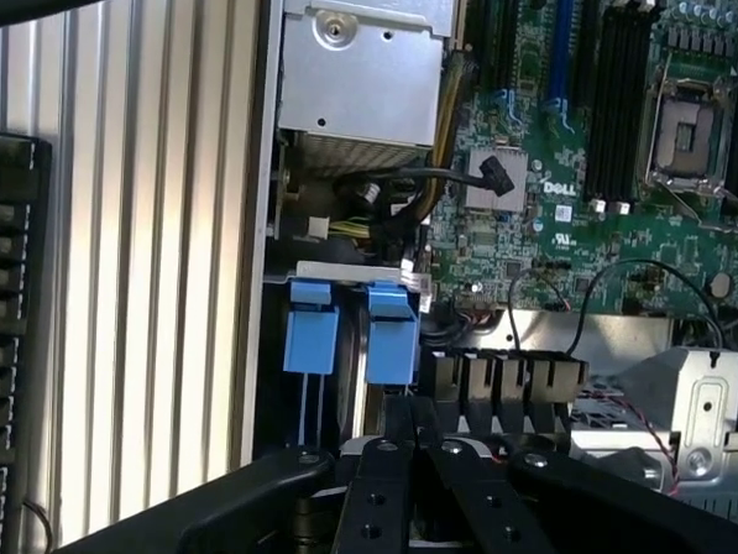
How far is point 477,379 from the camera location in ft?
0.951

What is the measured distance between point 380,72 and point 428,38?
0.024 meters

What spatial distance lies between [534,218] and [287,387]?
23.1cm

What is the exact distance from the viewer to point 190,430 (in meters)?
0.363

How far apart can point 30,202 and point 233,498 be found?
0.305 metres

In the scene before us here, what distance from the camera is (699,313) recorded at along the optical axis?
396 millimetres

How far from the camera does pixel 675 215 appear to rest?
0.386 m

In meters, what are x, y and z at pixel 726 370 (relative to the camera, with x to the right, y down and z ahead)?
(0.232, 0.061, 0.311)

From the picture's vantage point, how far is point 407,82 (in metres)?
0.192

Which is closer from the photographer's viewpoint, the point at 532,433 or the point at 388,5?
the point at 388,5

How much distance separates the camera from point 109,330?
0.347 metres

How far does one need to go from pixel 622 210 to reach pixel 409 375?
24.0cm

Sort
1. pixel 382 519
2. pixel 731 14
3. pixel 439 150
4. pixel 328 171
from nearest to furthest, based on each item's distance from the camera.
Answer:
pixel 382 519
pixel 439 150
pixel 328 171
pixel 731 14

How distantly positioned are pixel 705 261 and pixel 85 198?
479 mm

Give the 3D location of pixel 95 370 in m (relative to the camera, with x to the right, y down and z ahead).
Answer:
(-0.197, 0.067, 0.349)

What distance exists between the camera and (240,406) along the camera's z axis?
19.2 cm

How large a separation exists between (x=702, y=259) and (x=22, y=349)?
20.27 inches

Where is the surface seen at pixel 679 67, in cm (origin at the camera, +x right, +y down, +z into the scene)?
(24.1, -16.3, 37.1)

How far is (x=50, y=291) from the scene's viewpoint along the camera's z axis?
33.7cm

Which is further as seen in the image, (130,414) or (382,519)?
(130,414)

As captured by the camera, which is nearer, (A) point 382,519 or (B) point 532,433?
(A) point 382,519

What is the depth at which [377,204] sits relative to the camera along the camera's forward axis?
34.6cm

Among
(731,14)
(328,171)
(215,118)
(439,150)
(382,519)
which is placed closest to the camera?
(382,519)
